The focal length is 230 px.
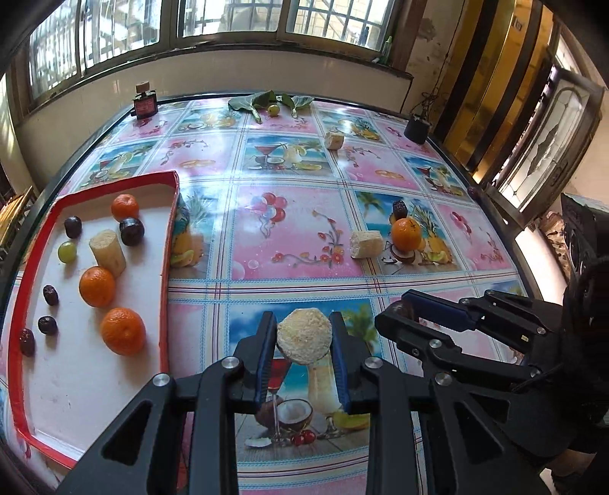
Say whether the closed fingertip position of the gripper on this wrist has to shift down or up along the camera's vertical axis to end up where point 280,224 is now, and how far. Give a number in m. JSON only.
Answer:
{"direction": "up", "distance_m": 0.068}

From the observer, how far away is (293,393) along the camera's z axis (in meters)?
0.148

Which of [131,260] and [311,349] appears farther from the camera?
[131,260]

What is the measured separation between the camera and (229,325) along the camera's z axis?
0.558 ft

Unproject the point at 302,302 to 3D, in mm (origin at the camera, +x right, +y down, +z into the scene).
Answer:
(0, 37, 192)

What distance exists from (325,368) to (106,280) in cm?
18.9

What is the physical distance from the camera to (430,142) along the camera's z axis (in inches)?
18.76

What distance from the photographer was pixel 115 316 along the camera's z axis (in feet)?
0.401

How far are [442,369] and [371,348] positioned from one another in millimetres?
92

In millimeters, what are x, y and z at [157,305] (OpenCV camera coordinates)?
(-119, 39, 164)

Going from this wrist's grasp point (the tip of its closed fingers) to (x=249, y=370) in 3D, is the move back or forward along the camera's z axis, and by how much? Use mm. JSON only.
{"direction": "back", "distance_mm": 56}

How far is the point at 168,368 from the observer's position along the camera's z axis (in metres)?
0.133

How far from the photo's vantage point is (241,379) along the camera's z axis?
0.073 metres

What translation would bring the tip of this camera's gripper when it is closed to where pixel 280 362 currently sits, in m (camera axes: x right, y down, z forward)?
(-0.015, 0.042, 0.030)

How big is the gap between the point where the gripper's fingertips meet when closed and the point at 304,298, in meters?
0.064

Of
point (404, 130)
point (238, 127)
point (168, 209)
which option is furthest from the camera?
point (404, 130)

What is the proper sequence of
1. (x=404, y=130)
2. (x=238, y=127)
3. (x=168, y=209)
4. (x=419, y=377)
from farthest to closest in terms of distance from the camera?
(x=404, y=130) > (x=238, y=127) > (x=168, y=209) > (x=419, y=377)

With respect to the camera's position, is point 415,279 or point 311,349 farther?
point 415,279

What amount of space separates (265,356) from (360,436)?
0.386ft

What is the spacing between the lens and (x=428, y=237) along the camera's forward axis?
0.267m

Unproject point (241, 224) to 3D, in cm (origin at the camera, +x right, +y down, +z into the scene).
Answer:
(-6.0, -3.3, 22.8)

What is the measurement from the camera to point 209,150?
30.3 cm

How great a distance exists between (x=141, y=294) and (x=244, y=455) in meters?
0.152

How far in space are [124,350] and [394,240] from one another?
266 millimetres

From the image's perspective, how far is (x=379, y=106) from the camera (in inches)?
44.46

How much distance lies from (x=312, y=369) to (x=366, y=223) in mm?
171

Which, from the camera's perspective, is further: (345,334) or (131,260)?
(131,260)
